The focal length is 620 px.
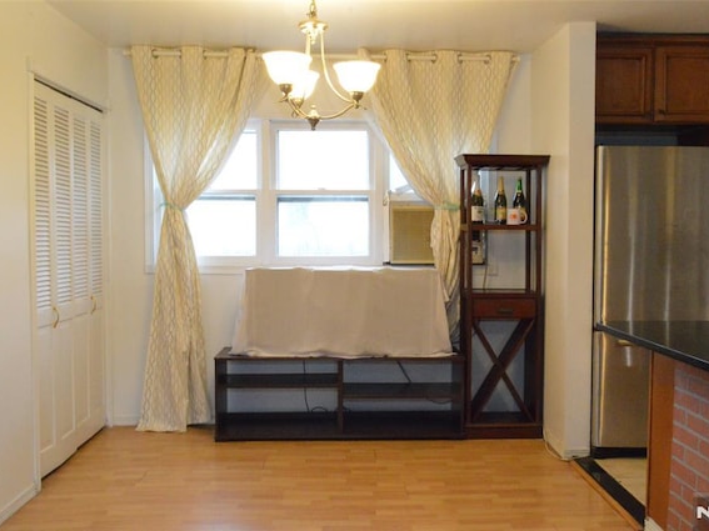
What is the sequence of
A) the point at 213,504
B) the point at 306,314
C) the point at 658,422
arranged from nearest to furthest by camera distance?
the point at 658,422
the point at 213,504
the point at 306,314

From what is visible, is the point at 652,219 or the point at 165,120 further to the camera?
the point at 165,120

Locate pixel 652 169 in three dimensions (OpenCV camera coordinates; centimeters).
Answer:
(166, -54, 342)

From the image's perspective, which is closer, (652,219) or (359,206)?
(652,219)

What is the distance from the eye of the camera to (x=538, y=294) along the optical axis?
399 cm

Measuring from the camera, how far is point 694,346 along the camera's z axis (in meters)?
2.09

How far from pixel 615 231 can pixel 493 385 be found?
1306mm

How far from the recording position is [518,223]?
13.0ft

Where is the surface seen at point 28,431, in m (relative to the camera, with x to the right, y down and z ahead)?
(-1.62, 0.83, 3.14)

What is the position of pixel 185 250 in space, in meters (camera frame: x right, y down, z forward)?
(-1.11, -0.10, 4.14)

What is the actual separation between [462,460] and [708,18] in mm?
2908

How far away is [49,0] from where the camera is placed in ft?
10.8

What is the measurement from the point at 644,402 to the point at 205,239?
3.02m

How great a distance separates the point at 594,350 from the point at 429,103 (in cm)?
191

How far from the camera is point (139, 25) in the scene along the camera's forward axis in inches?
146

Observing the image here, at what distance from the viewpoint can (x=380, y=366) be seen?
4.33 metres

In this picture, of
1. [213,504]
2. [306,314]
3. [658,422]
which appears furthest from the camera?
[306,314]

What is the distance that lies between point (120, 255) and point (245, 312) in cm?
100

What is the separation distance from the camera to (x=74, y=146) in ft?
12.3

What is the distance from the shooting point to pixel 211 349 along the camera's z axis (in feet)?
14.3

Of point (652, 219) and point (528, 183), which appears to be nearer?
point (652, 219)

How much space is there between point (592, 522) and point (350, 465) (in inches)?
52.4

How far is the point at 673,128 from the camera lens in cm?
390
